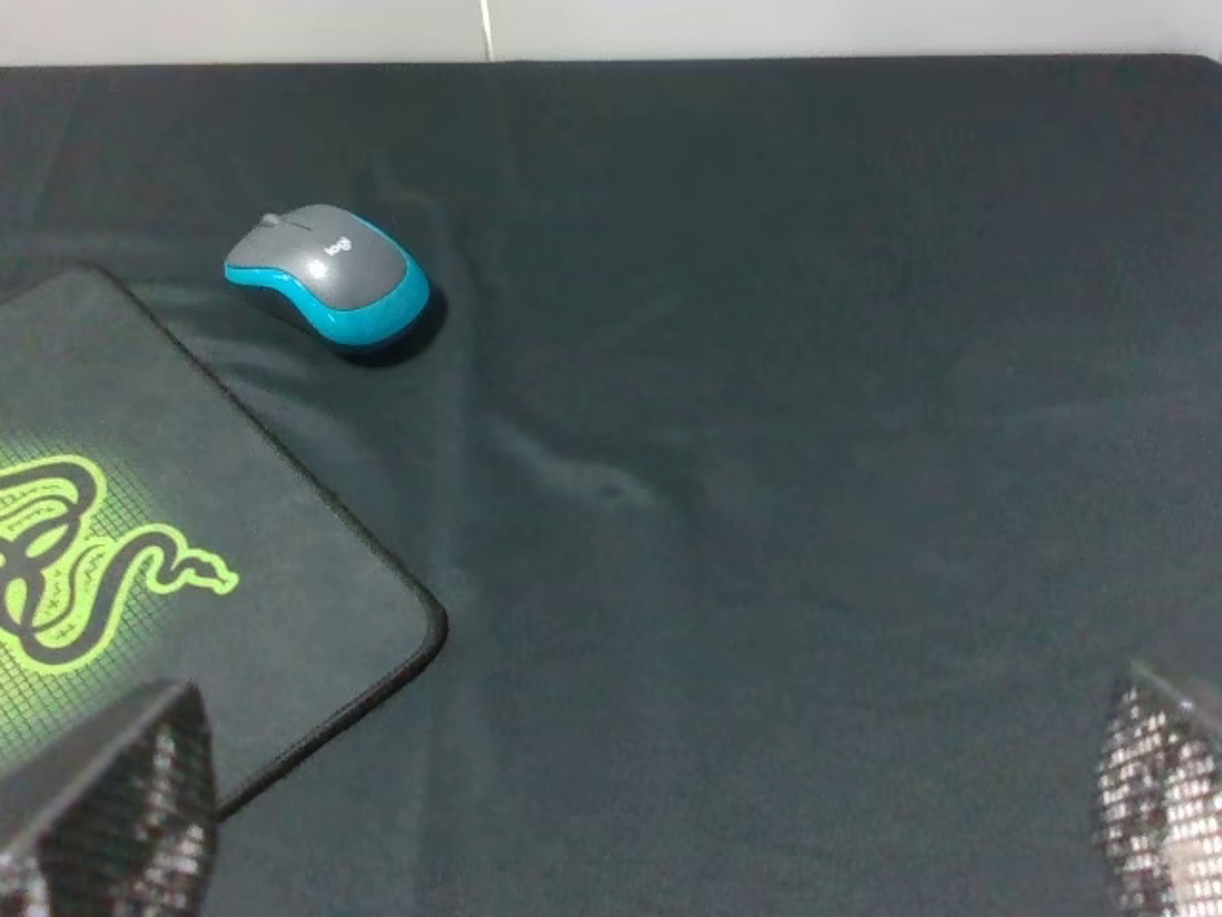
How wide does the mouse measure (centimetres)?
roughly 5.3 cm

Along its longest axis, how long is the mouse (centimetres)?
roughly 8.1 cm

